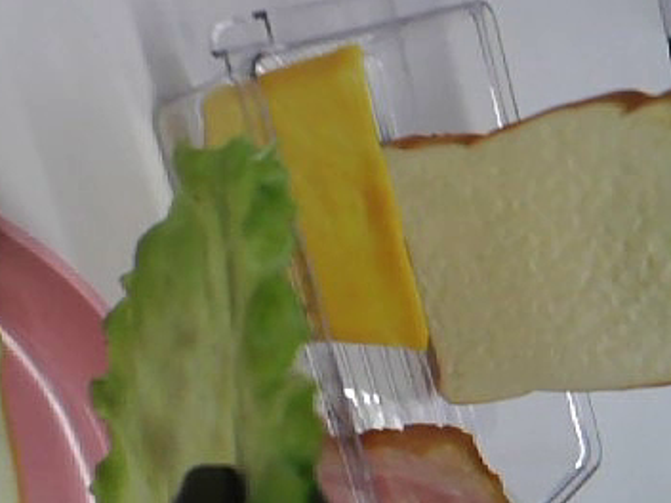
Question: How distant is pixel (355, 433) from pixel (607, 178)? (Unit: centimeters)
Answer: The distance separating pixel (607, 178) and pixel (355, 433) is roughly 12.3 cm.

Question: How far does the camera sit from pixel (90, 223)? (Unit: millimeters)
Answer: In this image, the depth of pixel (90, 223) is roughly 269 mm.

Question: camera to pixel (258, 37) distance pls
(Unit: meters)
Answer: Along the camera's viewing axis, pixel (258, 37) is 0.264 m out.

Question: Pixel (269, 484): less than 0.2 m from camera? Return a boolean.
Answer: true

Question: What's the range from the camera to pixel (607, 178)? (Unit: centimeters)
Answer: The range from the camera to pixel (607, 178) is 32.1 cm.

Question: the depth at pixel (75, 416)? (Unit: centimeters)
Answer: Pixel (75, 416) is at a depth of 23.8 cm.

